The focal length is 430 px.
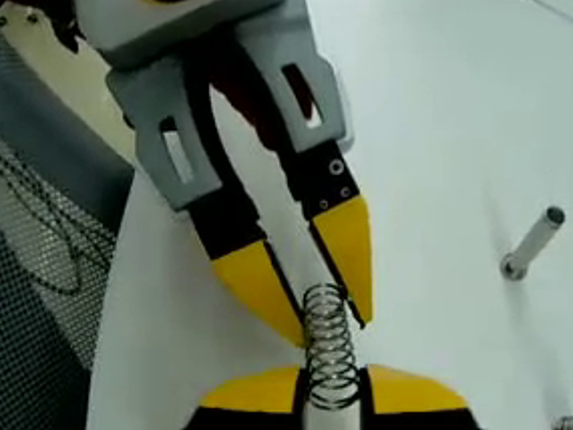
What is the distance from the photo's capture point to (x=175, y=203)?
0.152 m

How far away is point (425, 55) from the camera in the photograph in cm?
32.8

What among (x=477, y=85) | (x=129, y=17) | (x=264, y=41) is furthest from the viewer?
(x=477, y=85)

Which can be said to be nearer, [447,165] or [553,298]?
[553,298]

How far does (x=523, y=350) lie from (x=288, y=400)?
0.548 ft

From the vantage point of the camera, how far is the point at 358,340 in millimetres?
208

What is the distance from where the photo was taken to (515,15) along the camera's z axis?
0.362m

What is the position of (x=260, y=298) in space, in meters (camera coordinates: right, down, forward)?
(-0.010, 0.031, 0.154)

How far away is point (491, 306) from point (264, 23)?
184 mm

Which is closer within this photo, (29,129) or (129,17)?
(129,17)

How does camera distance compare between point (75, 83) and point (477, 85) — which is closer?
point (477, 85)

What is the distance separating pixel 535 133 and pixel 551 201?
63 mm

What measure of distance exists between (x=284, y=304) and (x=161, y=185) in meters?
0.062

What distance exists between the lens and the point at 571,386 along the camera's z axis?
0.177 metres

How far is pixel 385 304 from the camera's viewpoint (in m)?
0.217

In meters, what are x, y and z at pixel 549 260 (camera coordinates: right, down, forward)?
(0.156, 0.031, 0.219)

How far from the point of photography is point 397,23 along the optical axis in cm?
35.7

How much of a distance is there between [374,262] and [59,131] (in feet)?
0.666

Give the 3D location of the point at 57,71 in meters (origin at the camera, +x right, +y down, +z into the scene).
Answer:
(-1.086, -0.627, 1.683)

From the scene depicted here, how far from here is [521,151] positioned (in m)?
0.264

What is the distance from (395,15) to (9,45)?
33.3cm

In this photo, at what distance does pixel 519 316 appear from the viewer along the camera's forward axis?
0.204m

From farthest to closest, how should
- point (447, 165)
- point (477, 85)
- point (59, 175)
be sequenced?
point (477, 85) → point (447, 165) → point (59, 175)
